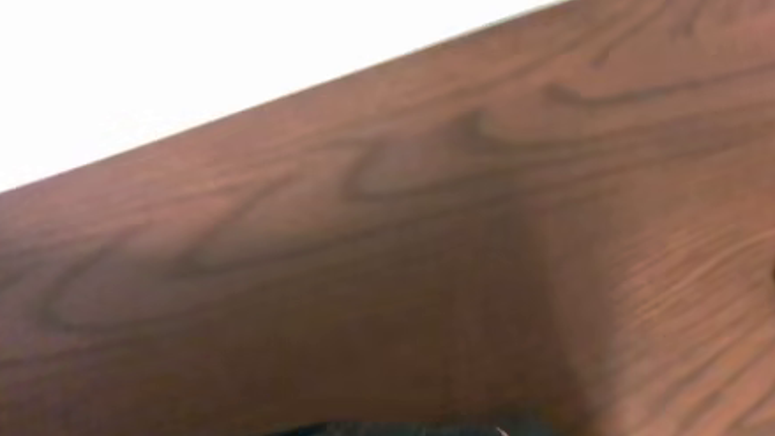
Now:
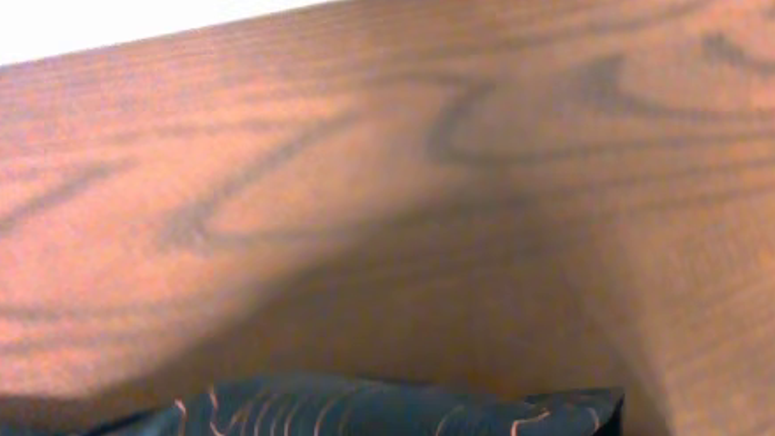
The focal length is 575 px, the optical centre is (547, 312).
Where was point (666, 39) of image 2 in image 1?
[514, 93]
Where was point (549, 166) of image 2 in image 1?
[430, 196]
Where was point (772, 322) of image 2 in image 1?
[606, 296]
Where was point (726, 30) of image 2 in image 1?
[562, 80]
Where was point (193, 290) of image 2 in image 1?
[190, 304]
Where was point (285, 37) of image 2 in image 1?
[245, 128]
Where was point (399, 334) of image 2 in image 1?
[327, 324]
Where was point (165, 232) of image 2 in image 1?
[172, 267]
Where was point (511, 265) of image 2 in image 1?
[404, 270]
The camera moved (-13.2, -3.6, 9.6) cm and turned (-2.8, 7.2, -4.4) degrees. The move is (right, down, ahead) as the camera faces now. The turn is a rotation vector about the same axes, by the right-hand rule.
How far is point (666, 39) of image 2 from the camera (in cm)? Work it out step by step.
Same point in image 1: (514, 93)
Lens distortion: small
Corrected for the turn = (514, 93) rotated by (2.8, -7.2, 4.4) degrees = (458, 52)
Parallax in x = 458 − 666 = -208 px
Pixels from centre = 458 − 547 = -89 px
Depth = (focal length × move right − pixels from centre × move ahead) ÷ parallax = (575 × (-13.2) − (-89) × 9.6) ÷ (-208) = (-7590 − (-854.4)) ÷ (-208) = -6735.6 ÷ (-208) = 32.4 cm
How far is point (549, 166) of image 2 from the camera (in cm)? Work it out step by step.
Same point in image 1: (430, 196)
Lens distortion: small
Corrected for the turn = (430, 196) rotated by (2.8, -7.2, 4.4) degrees = (361, 150)
Parallax in x = 361 − 549 = -188 px
Pixels from centre = 361 − 547 = -186 px
Depth = (focal length × move right − pixels from centre × move ahead) ÷ parallax = (575 × (-13.2) − (-186) × 9.6) ÷ (-188) = (-7590 − (-1785.6)) ÷ (-188) = -5804.4 ÷ (-188) = 30.9 cm
